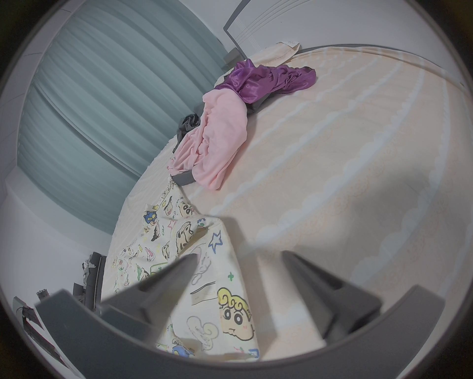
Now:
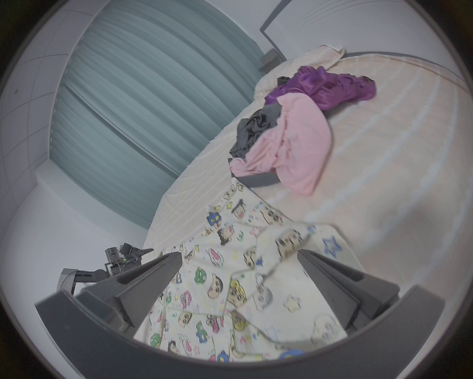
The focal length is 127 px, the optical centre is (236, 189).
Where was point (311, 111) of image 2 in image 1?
[231, 105]
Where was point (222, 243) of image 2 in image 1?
[152, 240]
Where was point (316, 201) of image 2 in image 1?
[221, 196]
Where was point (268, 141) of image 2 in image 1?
[192, 138]
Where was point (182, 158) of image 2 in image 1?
[144, 159]
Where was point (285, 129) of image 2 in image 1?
[205, 126]
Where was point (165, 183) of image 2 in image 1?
[128, 186]
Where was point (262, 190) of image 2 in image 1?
[188, 187]
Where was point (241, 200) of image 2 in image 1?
[171, 197]
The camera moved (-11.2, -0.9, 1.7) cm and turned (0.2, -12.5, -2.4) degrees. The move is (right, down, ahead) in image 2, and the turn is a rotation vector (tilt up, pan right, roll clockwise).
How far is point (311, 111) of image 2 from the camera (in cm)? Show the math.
Same point in image 1: (231, 105)
Lens distortion: too large to triangulate
Estimated depth ~ 22.5 cm
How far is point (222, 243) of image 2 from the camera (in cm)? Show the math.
Same point in image 1: (152, 240)
Lens distortion: too large to triangulate
Estimated depth ~ 28.6 cm
